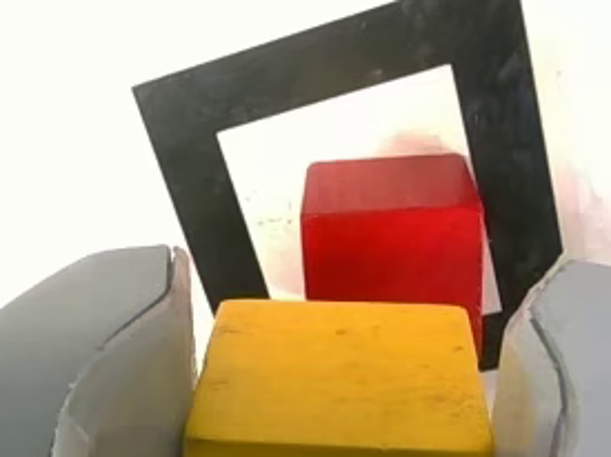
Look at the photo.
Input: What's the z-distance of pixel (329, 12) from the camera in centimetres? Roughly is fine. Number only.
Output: 22
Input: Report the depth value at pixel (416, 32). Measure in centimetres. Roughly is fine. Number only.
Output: 22
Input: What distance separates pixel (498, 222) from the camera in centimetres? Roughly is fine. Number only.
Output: 24
